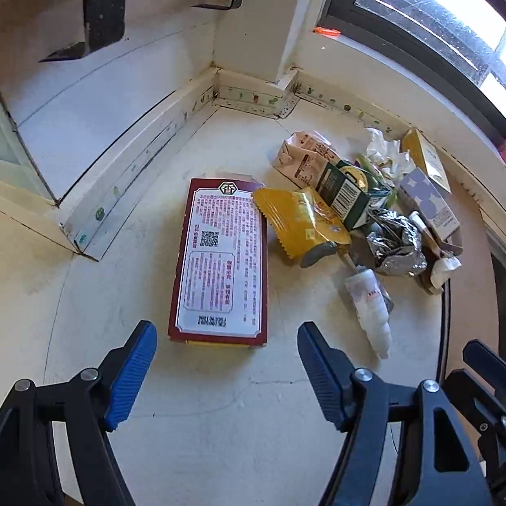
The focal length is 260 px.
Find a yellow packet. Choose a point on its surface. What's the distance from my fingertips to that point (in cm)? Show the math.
Where the fingertips would meet: pixel (229, 325), depth ~ 13.1 cm
Yellow packet: pixel (311, 233), depth ~ 16.6 cm
Ahead = object depth - fingertip depth = 16.6 - 13.1 = 3.5 cm
Right of the fingertips ~ 5.6 cm
Down from the fingertips ~ -5.2 cm
Straight-line distance = sqrt(ahead**2 + right**2 + down**2) = sqrt(3.5**2 + 5.6**2 + (-5.2)**2) = 8.4 cm
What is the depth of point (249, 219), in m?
0.17
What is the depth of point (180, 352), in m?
0.16
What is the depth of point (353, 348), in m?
0.17
